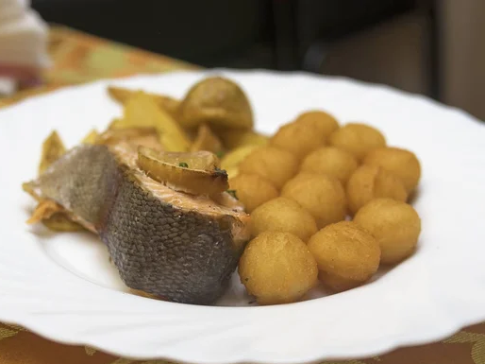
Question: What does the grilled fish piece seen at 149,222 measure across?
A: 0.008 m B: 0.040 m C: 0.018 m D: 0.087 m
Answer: B: 0.040 m

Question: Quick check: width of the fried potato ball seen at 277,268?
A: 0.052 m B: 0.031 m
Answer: B: 0.031 m

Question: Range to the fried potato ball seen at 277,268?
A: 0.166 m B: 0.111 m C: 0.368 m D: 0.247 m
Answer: C: 0.368 m

